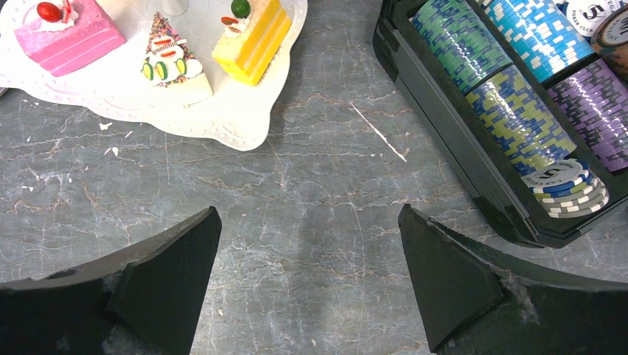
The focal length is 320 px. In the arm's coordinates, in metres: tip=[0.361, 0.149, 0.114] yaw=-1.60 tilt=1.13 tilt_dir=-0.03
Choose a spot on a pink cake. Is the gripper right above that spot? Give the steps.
Pink cake: at (64, 48)
Going straight down, the gripper lands at: (309, 231)
Offset right in the picture ≈ -0.195 m
Offset up in the picture ≈ 0.141 m
Picture right, in the arm's axes = (cos(yaw), sin(yaw)) = (cos(-1.60), sin(-1.60)) = (-0.029, -1.000)
Picture up, in the arm's axes = (-sin(yaw), cos(yaw)) = (1.000, -0.029)
Move = offset right × picture right + offset up × picture up = -0.195 × (-0.029, -1.000) + 0.141 × (1.000, -0.029) = (0.147, 0.191) m
Goal = tip + move = (0.361, 0.149) + (0.147, 0.191) = (0.508, 0.340) m
Length of the move = √(0.147² + 0.191²) = 0.241 m
Lined up (within 0.02 m)? 0.241 ≥ 0.02, so no
